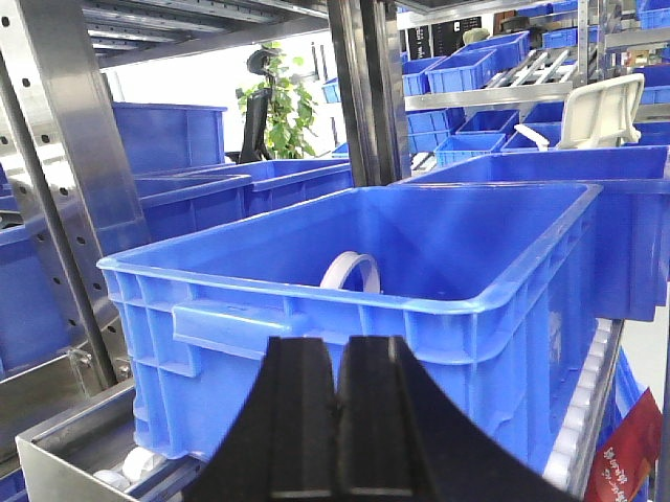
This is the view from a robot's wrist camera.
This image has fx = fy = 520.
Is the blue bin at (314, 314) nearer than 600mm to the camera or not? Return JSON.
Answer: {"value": true}
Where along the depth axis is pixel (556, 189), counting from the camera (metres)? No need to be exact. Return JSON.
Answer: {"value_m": 0.61}
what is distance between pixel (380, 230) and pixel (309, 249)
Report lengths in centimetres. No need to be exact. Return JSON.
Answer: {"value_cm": 15}
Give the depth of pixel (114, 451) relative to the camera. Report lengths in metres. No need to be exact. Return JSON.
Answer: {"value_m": 0.46}
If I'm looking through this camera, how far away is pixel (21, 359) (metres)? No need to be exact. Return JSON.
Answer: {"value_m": 0.58}
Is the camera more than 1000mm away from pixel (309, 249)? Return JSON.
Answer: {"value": false}
